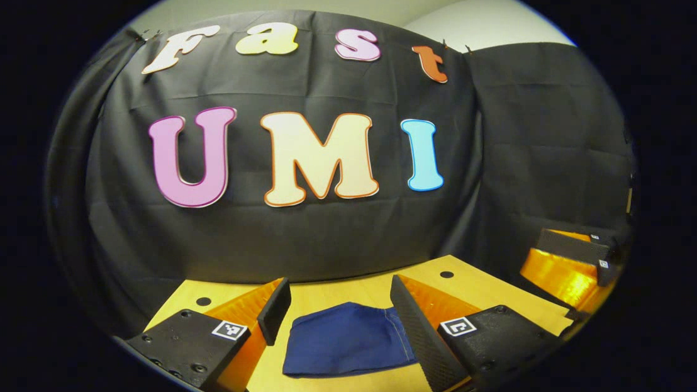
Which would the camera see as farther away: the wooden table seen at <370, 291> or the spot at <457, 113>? the spot at <457, 113>
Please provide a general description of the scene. A wide fisheye view shows a two-jawed black and orange gripper over a light wooden table, with a folded dark blue cloth lying between the jaws. Behind the table hangs a black curtain decorated with large colourful letters that read "Fast UMI". Another orange and black device is visible at the right side.
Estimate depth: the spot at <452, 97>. 701 millimetres
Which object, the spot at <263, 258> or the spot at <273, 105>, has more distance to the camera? the spot at <263, 258>
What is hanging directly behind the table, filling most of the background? It is a black fabric curtain or backdrop.
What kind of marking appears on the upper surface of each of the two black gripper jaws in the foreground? Each jaw bears a square black-and-white fiducial-style marker.
